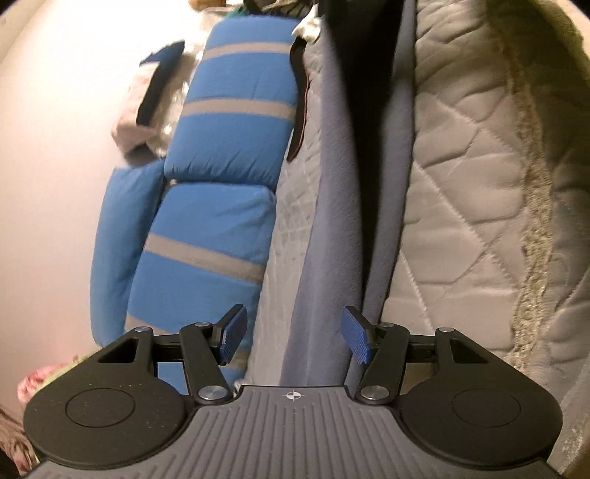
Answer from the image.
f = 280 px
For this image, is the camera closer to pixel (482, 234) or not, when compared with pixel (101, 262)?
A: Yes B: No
A
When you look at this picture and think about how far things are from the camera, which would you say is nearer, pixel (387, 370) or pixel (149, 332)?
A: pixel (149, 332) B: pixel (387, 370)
B
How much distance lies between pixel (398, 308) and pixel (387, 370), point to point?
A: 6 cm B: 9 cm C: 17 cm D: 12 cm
B
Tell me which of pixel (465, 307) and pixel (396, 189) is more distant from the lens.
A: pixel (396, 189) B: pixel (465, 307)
A
